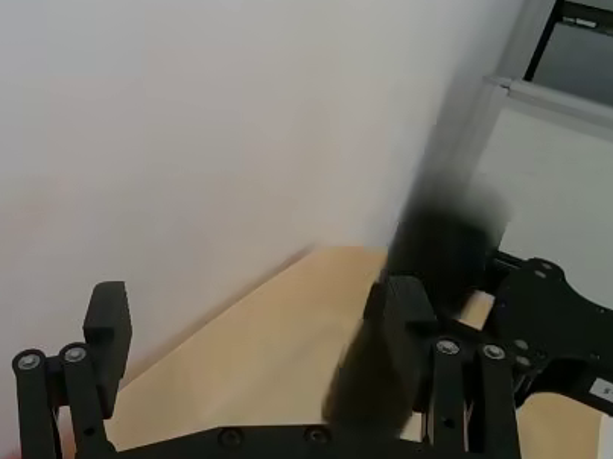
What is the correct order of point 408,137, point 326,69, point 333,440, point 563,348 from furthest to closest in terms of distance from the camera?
point 408,137 > point 326,69 > point 563,348 > point 333,440

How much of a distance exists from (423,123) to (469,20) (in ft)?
0.41

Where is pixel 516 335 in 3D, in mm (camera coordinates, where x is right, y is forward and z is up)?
(86, 257, -44)

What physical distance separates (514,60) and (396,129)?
1.424 feet

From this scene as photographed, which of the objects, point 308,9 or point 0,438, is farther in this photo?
point 308,9

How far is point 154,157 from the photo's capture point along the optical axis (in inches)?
12.14

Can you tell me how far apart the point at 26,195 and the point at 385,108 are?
0.41 meters

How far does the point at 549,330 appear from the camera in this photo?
0.26 meters

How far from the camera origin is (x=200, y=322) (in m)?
0.43

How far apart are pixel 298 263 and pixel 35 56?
0.37 m

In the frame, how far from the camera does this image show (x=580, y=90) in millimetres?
951

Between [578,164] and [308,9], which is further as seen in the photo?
[578,164]

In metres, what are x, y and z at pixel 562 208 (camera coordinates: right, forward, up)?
(0.300, 0.742, 0.024)

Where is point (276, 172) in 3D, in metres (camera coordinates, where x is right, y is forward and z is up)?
(-0.023, 0.445, 0.042)

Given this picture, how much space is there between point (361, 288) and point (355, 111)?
0.18 m

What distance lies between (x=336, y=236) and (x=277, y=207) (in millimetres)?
164

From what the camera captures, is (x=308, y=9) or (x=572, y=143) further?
(x=572, y=143)

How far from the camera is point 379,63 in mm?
527

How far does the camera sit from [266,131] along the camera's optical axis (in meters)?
0.41

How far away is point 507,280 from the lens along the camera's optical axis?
0.28 meters

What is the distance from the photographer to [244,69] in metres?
0.35

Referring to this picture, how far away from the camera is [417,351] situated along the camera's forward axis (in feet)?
0.52

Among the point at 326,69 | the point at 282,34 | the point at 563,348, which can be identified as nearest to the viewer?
the point at 563,348
